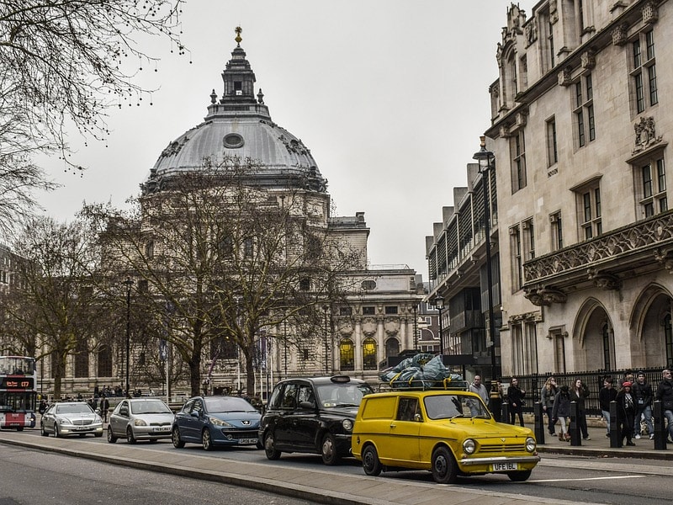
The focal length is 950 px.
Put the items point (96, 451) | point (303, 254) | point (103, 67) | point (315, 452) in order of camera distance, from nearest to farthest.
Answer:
1. point (103, 67)
2. point (315, 452)
3. point (96, 451)
4. point (303, 254)

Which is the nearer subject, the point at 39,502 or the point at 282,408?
the point at 39,502

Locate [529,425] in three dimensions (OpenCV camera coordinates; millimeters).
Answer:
(6873, 6155, 33875)

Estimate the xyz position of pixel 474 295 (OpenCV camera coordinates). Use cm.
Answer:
(942, 291, 6519)

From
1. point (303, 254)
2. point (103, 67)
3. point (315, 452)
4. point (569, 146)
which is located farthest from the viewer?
point (303, 254)

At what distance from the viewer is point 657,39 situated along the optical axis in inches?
1103

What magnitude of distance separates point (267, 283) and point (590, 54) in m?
27.3

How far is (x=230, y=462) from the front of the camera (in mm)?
19453

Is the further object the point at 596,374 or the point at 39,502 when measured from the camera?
the point at 596,374

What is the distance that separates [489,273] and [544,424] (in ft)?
20.8

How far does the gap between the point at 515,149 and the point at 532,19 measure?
5.38 metres

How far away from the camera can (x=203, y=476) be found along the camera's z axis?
17.9m

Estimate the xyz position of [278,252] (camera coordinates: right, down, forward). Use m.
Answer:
(-3.41, -0.02, 55.50)

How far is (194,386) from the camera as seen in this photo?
50.8 metres

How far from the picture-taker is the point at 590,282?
30.9m

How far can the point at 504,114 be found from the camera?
39.6m

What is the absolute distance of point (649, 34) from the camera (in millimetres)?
28812

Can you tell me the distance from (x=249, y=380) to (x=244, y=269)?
28.5ft

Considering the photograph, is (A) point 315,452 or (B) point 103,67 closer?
(B) point 103,67

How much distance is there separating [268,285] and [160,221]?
278 inches

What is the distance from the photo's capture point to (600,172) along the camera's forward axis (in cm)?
3162

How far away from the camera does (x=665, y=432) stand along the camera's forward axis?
805 inches

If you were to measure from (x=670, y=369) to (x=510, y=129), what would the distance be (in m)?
16.7
